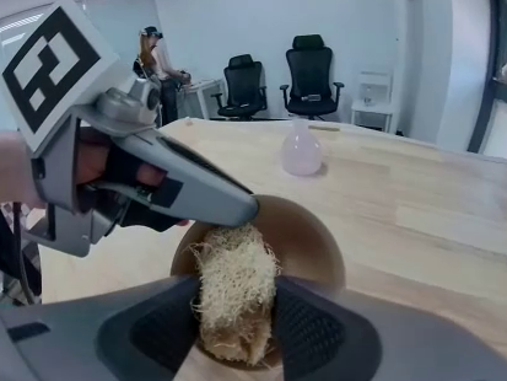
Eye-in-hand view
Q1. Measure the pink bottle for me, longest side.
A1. about 10.1 cm

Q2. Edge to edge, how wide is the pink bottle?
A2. about 6.8 cm

